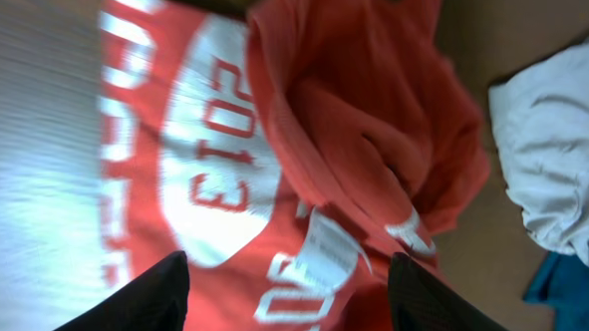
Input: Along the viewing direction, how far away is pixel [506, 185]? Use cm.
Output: approx. 30 centimeters
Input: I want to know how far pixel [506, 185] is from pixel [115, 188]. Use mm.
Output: approx. 315 millimeters
